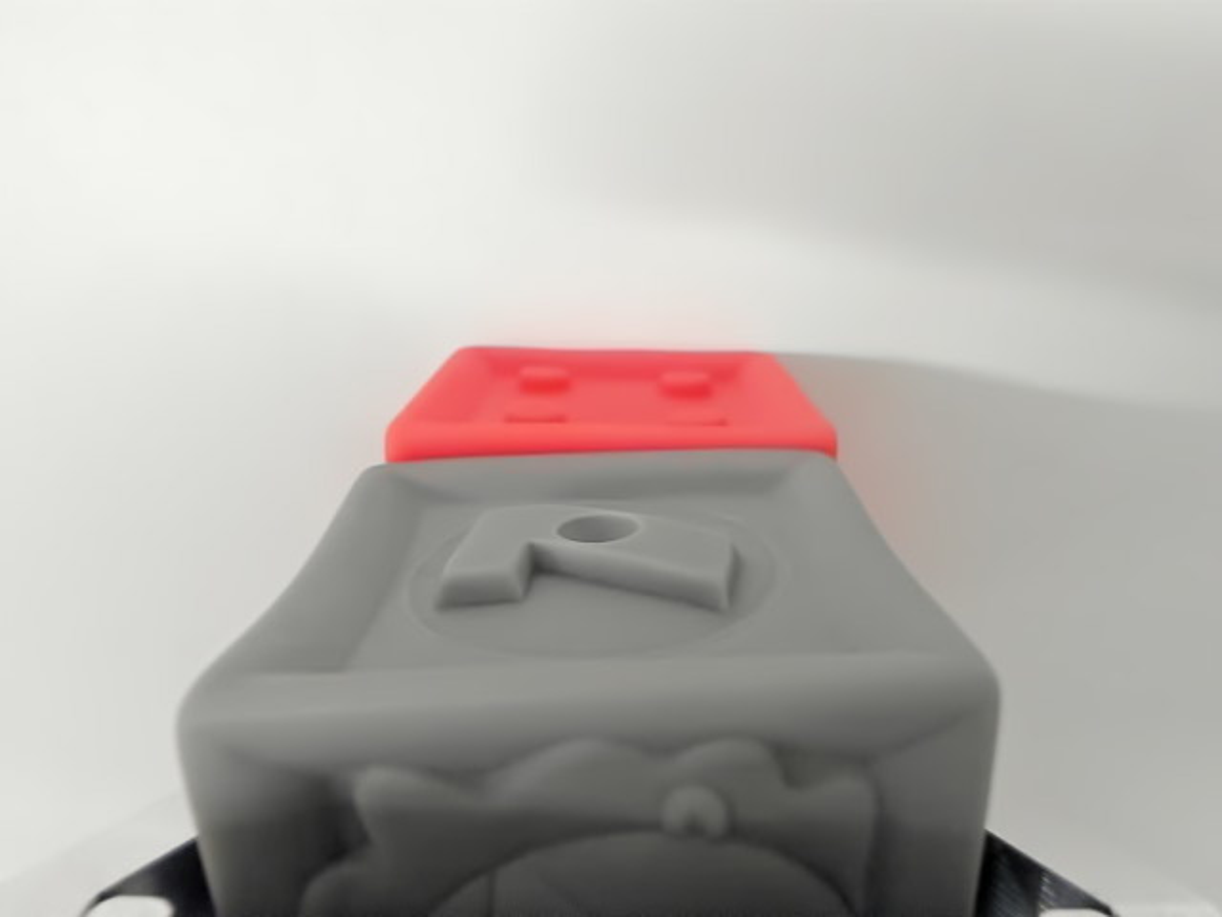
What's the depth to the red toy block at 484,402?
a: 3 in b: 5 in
b
